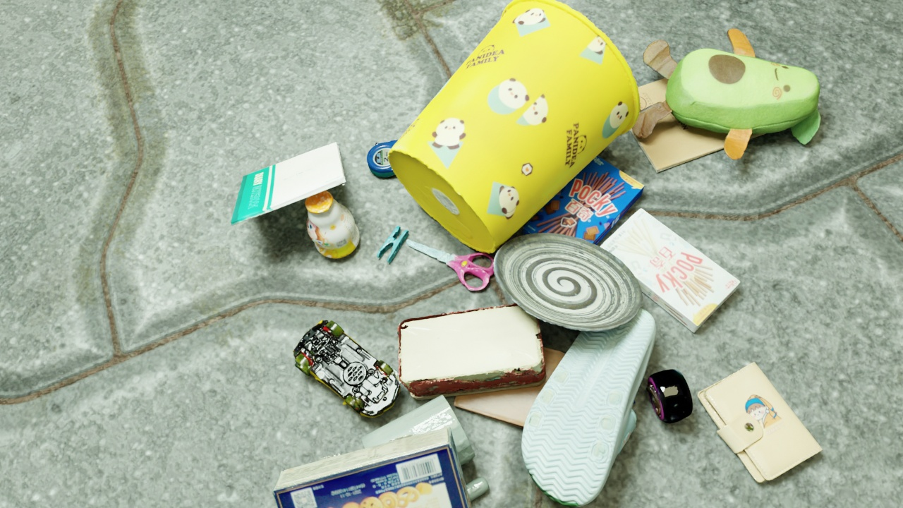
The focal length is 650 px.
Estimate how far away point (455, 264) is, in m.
0.860
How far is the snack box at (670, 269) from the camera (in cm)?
82.2
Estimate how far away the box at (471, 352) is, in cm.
75.6
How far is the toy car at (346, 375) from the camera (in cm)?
79.3
